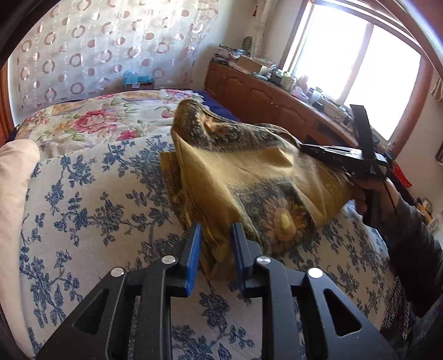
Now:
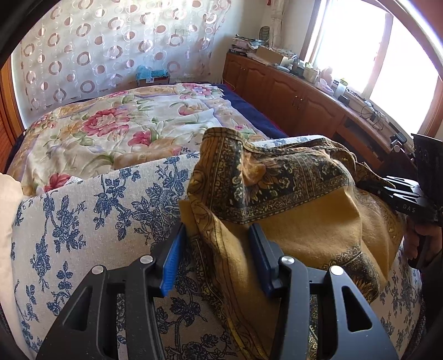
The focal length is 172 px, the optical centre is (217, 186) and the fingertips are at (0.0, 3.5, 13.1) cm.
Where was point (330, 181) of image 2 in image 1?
[268, 142]
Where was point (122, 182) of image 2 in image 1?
[123, 147]
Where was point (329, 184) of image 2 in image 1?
[267, 144]
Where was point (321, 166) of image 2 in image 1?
[261, 132]
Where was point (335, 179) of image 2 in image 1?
[272, 141]
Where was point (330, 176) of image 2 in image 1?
[268, 139]
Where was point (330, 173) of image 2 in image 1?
[268, 138]
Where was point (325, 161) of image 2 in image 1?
[265, 131]
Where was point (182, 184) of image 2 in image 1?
[162, 149]
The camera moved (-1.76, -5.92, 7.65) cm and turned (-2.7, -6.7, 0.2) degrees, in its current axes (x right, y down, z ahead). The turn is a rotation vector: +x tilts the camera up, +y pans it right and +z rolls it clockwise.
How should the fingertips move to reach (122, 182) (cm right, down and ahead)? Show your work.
In image 1: (123, 147)
Lens distortion: too large to triangulate
Estimated depth ≈ 14.0 cm
Right of the camera ≈ -8.6 cm
Down from the camera ≈ -0.4 cm
Offset = (right, down, depth) - fingertips = (-8.6, -0.4, 14.0) - (0.0, 3.5, 13.1) = (-8.6, -3.9, 0.9) cm
Is that point where the fingertips would close? no
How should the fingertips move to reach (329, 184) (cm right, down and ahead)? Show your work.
In image 1: (267, 144)
Lens distortion: too large to triangulate
Estimated depth ≈ 13.6 cm
Right of the camera ≈ 10.6 cm
Down from the camera ≈ -0.1 cm
Offset = (right, down, depth) - fingertips = (10.6, -0.1, 13.6) - (0.0, 3.5, 13.1) = (10.6, -3.6, 0.5) cm
Is that point where the fingertips would close? no
